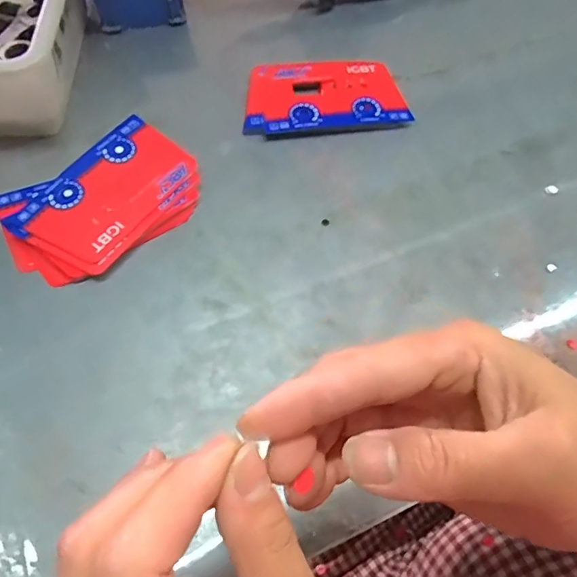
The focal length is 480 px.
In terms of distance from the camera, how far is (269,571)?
0.456 ft

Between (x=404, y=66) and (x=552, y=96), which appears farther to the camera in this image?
(x=404, y=66)

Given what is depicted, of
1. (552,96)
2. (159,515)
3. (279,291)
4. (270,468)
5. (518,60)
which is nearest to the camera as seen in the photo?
(159,515)

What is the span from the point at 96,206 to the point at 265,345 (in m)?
0.183

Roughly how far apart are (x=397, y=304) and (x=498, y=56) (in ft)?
1.270

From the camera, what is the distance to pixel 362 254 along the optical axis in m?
0.400

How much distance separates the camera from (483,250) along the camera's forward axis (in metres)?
0.403

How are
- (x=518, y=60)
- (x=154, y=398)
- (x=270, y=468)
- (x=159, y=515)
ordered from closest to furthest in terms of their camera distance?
1. (x=159, y=515)
2. (x=270, y=468)
3. (x=154, y=398)
4. (x=518, y=60)

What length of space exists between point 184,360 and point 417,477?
0.792 ft

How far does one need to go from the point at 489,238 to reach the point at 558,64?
28.6 centimetres

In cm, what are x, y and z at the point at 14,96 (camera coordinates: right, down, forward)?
(-22.0, -15.4, 38.8)

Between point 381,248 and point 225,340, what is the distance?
150 mm

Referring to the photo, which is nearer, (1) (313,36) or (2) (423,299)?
(2) (423,299)

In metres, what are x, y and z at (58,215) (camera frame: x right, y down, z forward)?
(-0.188, -0.059, 0.393)

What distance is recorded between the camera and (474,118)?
0.489 meters

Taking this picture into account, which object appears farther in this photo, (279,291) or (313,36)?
(313,36)

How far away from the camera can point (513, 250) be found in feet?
1.321

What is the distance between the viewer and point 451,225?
0.416 m

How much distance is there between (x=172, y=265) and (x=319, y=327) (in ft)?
0.448

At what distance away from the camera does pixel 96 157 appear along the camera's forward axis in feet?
1.383

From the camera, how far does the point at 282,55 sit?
0.577m

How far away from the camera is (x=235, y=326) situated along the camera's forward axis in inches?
14.31

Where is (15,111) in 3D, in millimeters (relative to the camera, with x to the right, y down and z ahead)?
(-230, -149, 407)
